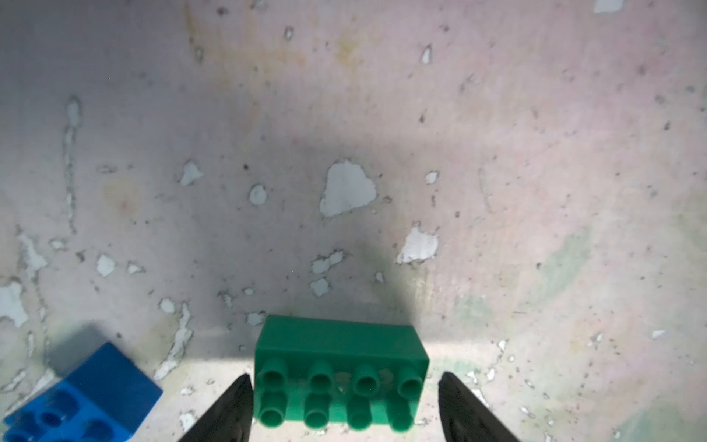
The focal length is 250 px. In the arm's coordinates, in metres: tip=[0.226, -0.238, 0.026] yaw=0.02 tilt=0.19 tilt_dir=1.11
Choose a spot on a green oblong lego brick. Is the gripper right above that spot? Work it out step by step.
Green oblong lego brick: pixel (340, 369)
Where the gripper would land: (345, 377)
Offset right in the image ≈ -0.002 m
Offset up in the image ≈ 0.008 m
Image right, in the arm's axes = (cos(yaw), sin(yaw)) = (cos(0.02), sin(0.02)) = (1.000, 0.020)
Image up, in the arm's axes = (-sin(yaw), cos(yaw)) = (-0.020, 1.000)
Move = offset right * image right + offset up * image up = -0.002 * (1.000, 0.020) + 0.008 * (-0.020, 1.000) = (-0.002, 0.008) m
Target = tip + move = (0.226, -0.238) + (-0.002, 0.008) = (0.224, -0.230) m
Distance to move = sqrt((-0.002)^2 + 0.008^2) = 0.008 m
Lined up (within 0.02 m)? 0.008 < 0.02, so yes
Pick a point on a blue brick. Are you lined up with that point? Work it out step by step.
Blue brick: pixel (84, 393)
Where the gripper would land: (345, 377)
Offset right in the image ≈ -0.093 m
Offset up in the image ≈ 0.002 m
Image right, in the arm's axes = (cos(yaw), sin(yaw)) = (cos(0.02), sin(0.02)) = (1.000, 0.020)
Image up, in the arm's axes = (-sin(yaw), cos(yaw)) = (-0.020, 1.000)
Move = offset right * image right + offset up * image up = -0.093 * (1.000, 0.020) + 0.002 * (-0.020, 1.000) = (-0.093, 0.000) m
Target = tip + move = (0.226, -0.238) + (-0.093, 0.000) = (0.133, -0.238) m
Distance to move = sqrt((-0.093)^2 + 0.000^2) = 0.093 m
Lined up (within 0.02 m)? 0.093 >= 0.02, so no
